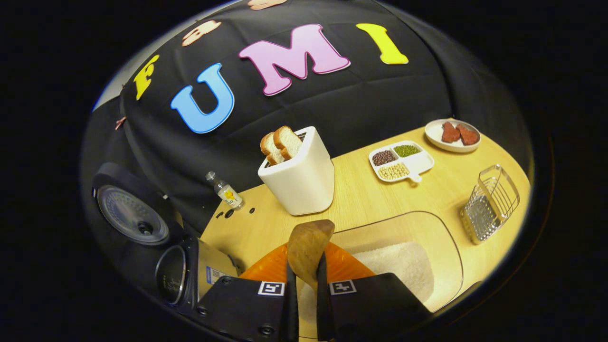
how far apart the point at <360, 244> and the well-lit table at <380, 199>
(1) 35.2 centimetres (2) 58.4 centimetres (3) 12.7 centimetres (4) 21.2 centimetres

3

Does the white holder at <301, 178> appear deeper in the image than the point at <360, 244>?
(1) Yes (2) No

1

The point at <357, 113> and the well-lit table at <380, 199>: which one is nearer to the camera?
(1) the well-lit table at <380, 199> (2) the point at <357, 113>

1

